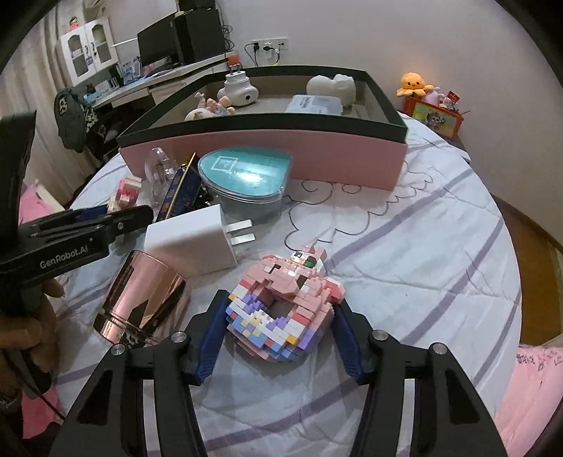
### Taking 0.044m as the threshold, is pixel (250, 346) beyond it from the camera?
A. Yes B. No
A

### Estimate depth: pixel (442, 185).
A. 0.113m B. 0.161m
B

### What's the distance to pixel (211, 75) from the camera position?
A. 0.291m B. 0.567m
A

### Figure out the depth difference between pixel (372, 119) and the closer pixel (297, 339)
A. 0.267m B. 0.189m C. 0.377m D. 0.134m
D

